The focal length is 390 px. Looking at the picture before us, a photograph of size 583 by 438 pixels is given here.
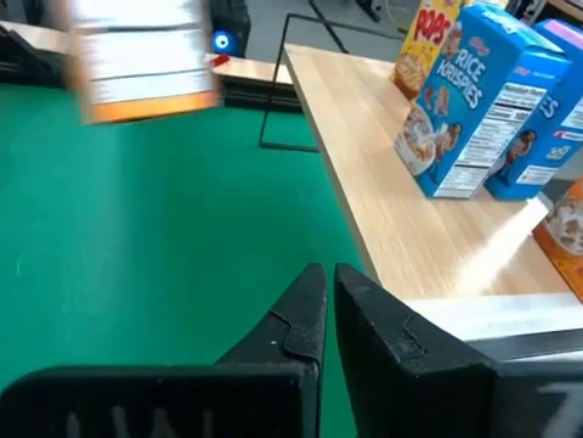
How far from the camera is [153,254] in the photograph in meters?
0.39

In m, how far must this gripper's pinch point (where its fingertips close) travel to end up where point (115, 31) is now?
0.12

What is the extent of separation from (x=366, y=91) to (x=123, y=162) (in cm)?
29.0

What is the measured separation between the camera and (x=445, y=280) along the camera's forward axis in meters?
0.25

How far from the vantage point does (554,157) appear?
30.0 centimetres

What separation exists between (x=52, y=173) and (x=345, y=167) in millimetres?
321

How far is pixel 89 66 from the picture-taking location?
142 millimetres

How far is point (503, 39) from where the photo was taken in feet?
0.79

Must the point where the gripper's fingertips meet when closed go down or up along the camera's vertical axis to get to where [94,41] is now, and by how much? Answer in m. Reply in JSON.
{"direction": "up", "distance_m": 0.081}

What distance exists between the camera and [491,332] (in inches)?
9.06

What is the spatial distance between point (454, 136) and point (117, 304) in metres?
0.30

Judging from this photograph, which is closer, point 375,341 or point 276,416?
point 276,416

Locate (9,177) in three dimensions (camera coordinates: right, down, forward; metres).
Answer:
(-0.291, -0.043, 0.408)

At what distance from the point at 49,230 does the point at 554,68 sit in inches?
16.88

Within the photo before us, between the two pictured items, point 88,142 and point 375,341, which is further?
point 88,142

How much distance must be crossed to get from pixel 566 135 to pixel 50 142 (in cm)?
51.5

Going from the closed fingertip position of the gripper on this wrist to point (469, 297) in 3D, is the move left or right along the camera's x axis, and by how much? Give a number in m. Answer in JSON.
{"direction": "right", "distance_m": 0.099}

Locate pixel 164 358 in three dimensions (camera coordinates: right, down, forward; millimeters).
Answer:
(-102, 111, 318)

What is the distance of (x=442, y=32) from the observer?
0.38 metres

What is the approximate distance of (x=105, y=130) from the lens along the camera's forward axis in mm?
496

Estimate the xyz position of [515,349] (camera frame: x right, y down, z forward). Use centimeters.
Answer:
(12.1, 7.0, 20.9)

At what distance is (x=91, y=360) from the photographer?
0.30 meters

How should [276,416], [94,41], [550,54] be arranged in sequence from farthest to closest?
[550,54] → [94,41] → [276,416]

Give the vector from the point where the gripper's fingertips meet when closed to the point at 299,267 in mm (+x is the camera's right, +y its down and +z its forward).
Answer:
(-4, 33, 309)

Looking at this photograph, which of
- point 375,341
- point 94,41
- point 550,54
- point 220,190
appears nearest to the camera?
point 375,341

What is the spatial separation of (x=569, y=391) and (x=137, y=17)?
0.16 metres

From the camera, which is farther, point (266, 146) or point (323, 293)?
point (266, 146)
